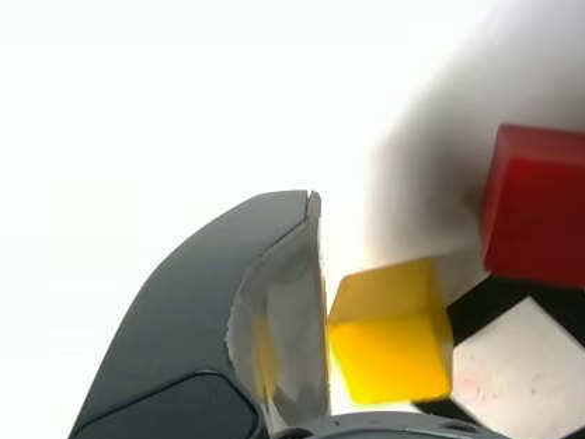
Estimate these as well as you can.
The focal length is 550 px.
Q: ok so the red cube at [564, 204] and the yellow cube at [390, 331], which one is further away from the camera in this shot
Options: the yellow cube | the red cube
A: the yellow cube
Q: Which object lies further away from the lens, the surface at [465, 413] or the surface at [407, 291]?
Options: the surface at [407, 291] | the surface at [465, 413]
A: the surface at [465, 413]
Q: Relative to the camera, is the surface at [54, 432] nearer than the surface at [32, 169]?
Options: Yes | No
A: No
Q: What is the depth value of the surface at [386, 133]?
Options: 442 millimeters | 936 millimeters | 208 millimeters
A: 208 millimeters
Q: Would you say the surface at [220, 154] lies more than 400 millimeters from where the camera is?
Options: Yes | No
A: No
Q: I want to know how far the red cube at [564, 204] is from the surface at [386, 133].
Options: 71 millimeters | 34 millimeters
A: 71 millimeters
